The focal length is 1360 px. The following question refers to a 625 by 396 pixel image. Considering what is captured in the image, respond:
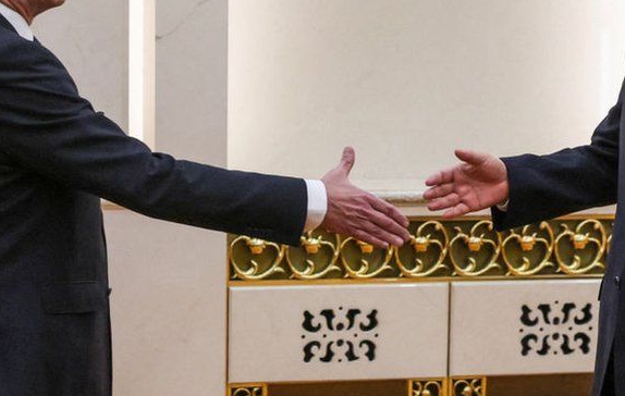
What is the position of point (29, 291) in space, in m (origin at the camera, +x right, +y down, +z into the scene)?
(-0.52, 0.17, 2.54)

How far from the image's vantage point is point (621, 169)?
2.71m

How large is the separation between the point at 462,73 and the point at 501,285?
0.94 m

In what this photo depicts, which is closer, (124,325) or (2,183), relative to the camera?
(2,183)

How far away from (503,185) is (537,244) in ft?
9.10

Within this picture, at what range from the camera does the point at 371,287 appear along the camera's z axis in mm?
5550

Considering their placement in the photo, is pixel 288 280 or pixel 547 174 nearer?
pixel 547 174

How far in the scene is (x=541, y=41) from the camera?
592 cm

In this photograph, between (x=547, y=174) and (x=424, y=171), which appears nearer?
(x=547, y=174)

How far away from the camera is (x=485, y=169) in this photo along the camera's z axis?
3.02 m

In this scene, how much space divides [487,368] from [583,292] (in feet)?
1.72

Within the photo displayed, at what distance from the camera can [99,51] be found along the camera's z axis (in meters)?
5.37

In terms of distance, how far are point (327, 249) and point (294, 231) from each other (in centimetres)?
278

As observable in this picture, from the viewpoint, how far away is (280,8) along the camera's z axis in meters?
5.70

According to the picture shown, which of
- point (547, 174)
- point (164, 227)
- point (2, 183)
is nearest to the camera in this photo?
point (2, 183)

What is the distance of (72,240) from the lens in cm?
259

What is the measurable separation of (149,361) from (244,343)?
378 mm

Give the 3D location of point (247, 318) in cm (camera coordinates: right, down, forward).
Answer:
(-26, 48, 547)

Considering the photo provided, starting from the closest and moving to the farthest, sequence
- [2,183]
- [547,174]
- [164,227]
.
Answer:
1. [2,183]
2. [547,174]
3. [164,227]

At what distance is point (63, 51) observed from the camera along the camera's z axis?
5342mm

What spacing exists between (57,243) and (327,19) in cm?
332

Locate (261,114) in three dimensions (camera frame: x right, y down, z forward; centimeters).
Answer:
(-21, -35, 572)

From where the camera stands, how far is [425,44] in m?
5.81
